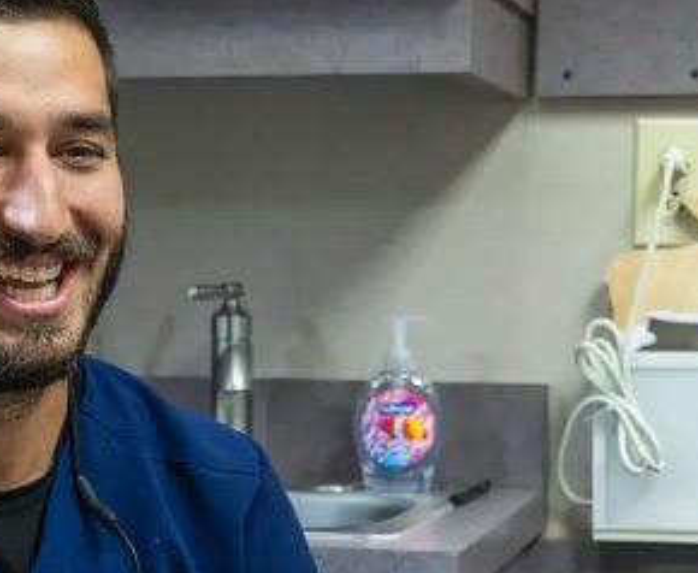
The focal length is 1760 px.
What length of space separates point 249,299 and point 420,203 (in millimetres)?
233

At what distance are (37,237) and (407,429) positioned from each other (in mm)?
715

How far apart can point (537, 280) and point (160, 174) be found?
0.47 metres

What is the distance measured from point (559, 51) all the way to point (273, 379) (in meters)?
0.50

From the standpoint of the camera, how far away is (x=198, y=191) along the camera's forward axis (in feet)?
6.91

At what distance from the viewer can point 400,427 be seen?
1907 mm

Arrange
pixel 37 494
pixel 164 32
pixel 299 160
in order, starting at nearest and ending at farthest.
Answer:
1. pixel 37 494
2. pixel 164 32
3. pixel 299 160

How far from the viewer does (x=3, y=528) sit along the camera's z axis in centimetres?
123

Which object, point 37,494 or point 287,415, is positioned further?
point 287,415

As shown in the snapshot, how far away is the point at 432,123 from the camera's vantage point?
2028 mm

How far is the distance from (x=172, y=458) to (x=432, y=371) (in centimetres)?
74

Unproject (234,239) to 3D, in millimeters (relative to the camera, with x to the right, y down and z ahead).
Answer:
(-136, -55, 2092)

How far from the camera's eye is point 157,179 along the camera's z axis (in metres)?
2.12

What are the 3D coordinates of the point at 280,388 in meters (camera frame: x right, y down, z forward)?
(-0.08, 0.12, 2.05)

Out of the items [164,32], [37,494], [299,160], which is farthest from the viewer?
[299,160]

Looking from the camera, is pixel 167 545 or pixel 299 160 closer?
pixel 167 545

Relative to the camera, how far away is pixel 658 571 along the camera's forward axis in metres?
1.93

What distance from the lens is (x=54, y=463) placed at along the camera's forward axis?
1.28 meters

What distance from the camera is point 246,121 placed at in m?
2.09

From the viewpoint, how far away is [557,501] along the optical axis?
198 centimetres

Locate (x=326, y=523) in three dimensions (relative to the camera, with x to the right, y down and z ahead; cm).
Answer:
(-3, 26, 192)

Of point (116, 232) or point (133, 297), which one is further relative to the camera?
point (133, 297)

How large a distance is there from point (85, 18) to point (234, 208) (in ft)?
2.43
